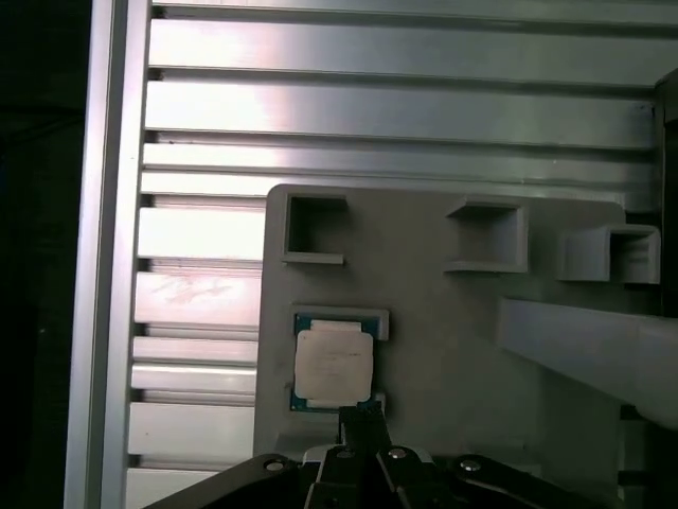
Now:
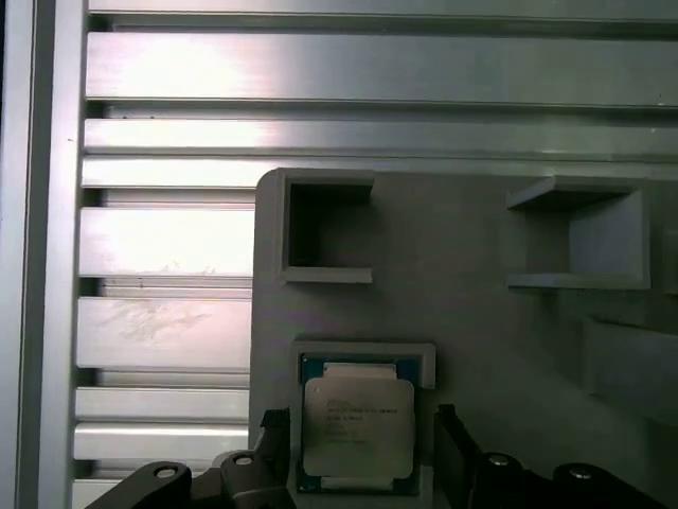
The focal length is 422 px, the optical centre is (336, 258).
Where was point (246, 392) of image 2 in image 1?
[256, 342]
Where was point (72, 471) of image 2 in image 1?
[129, 396]
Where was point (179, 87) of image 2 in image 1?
[212, 122]
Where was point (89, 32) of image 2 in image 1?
[148, 80]
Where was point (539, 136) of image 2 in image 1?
[472, 163]
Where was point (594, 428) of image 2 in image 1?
[503, 374]
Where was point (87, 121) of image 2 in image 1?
[145, 145]
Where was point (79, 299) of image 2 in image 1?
[137, 273]
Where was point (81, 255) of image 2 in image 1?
[139, 242]
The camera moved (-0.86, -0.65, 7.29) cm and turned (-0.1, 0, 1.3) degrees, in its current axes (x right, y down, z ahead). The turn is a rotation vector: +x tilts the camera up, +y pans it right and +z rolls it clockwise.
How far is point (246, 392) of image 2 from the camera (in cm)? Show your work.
Match in image 1: (256, 342)
Lens distortion: small
Corrected for the turn = (256, 342) rotated by (0.1, 0, -1.3) degrees = (258, 343)
Parallax in y = 343 − 392 = -49 px
Pixels from centre = 343 − 258 = 85 px
Depth = (focal length × move down − pixels from centre × move ahead) ÷ parallax = (422 × (-0.65) − 85 × 7.29) ÷ (-49) = (-274.3 − 619.65) ÷ (-49) = -893.95 ÷ (-49) = 18.2 cm
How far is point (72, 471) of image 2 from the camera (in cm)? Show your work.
Match in image 1: (129, 396)
Lens distortion: small
Corrected for the turn = (129, 396) rotated by (0.1, 0, -1.3) degrees = (132, 400)
Parallax in y = 400 − 471 = -71 px
Pixels from centre = 400 − 258 = 142 px
Depth = (focal length × move down − pixels from centre × move ahead) ÷ parallax = (422 × (-0.65) − 142 × 7.29) ÷ (-71) = (-274.3 − 1035.18) ÷ (-71) = -1309.48 ÷ (-71) = 18.4 cm
